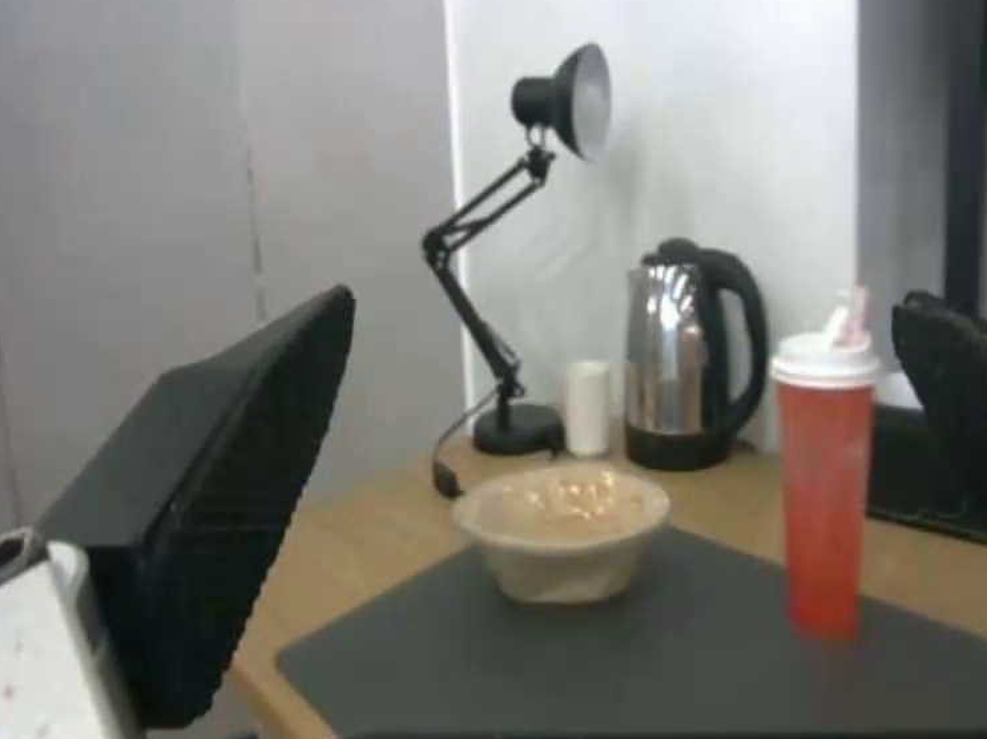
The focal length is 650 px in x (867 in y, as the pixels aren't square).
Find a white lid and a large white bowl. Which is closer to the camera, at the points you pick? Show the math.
White lid: pixel (804, 360), depth ≈ 52.3 cm
Large white bowl: pixel (547, 513), depth ≈ 68.3 cm
Comparison: 52.3 < 68.3
Closer: white lid
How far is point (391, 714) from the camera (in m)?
0.492
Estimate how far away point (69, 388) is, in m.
1.061
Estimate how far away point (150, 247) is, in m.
1.106
